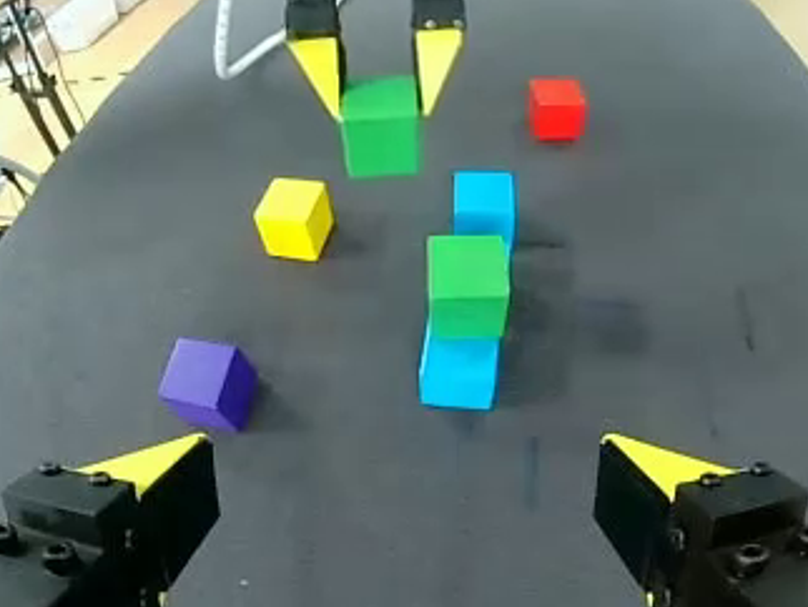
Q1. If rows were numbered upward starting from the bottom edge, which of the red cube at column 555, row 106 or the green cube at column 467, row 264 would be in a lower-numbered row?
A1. the green cube

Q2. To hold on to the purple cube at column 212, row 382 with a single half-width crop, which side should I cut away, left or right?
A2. right

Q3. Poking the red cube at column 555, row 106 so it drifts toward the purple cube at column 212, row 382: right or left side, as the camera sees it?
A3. right

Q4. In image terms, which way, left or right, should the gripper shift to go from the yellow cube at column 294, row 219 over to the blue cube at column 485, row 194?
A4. right

